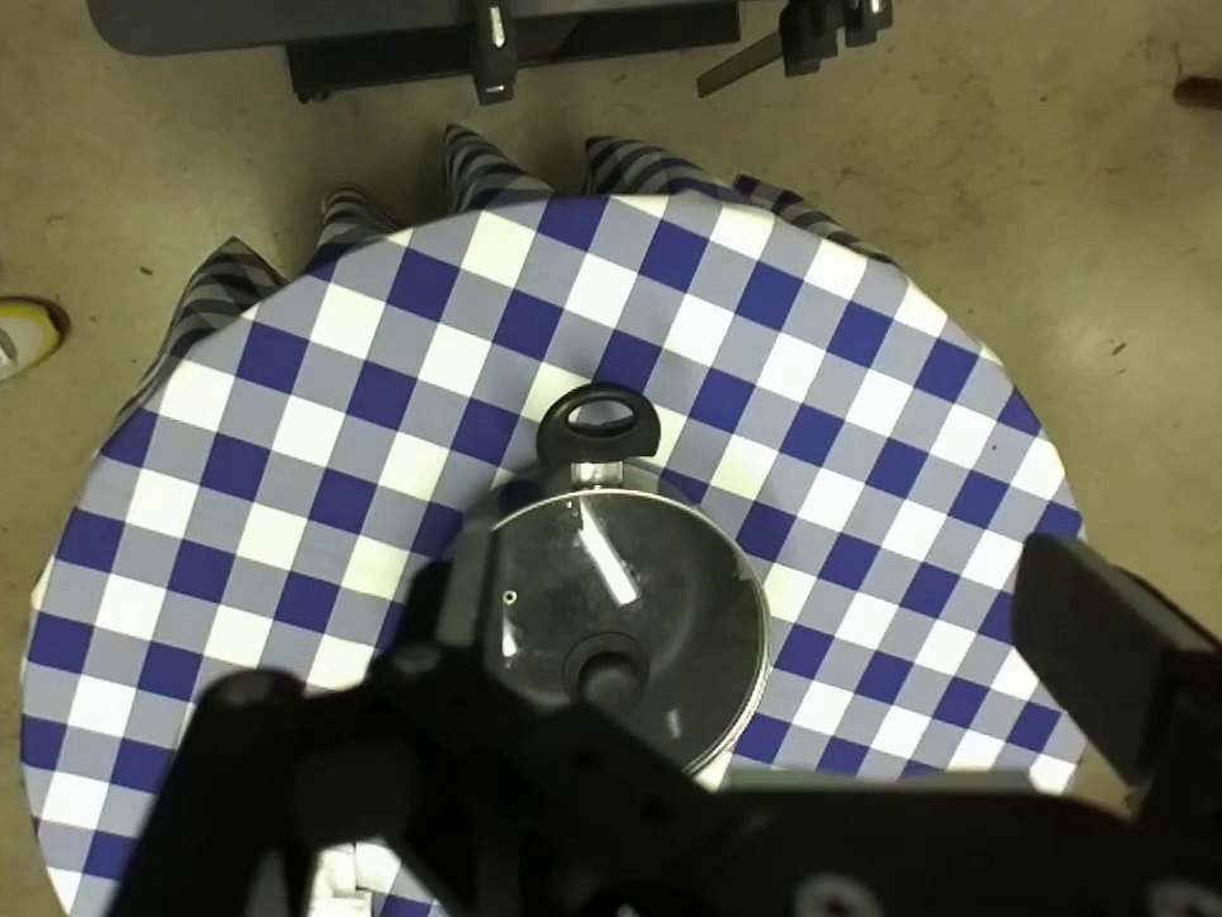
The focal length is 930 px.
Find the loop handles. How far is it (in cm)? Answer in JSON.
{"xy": [597, 446], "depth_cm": 60.2}
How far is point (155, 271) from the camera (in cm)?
133.8
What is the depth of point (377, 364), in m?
0.678
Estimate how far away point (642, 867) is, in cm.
7.9
